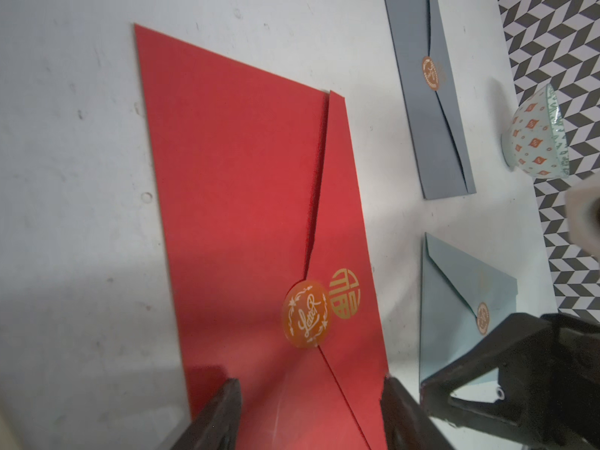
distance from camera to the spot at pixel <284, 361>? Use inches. 4.5in
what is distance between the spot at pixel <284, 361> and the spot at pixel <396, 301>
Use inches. 3.7in
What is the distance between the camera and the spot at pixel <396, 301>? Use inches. 6.8in
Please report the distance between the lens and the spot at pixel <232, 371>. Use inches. 3.9in
